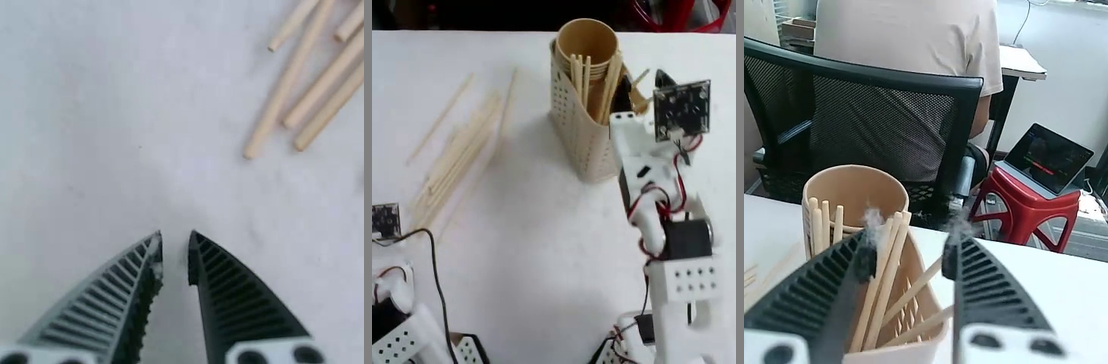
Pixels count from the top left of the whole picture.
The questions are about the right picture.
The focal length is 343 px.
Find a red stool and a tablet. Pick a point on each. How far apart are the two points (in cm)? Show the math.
Red stool: at (1019, 216), depth ≈ 113.8 cm
Tablet: at (1050, 158), depth ≈ 116.7 cm
Offset in the image plane ≈ 22.2 cm
Depth offset = 116.7 − 113.8 = 2.9 cm
Total distance = √(offset in the image plane² + depth offset²) = √(22.2² + 2.9²) = 22.4 cm
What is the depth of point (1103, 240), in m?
1.647
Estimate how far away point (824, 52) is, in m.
0.695
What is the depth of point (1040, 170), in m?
1.185
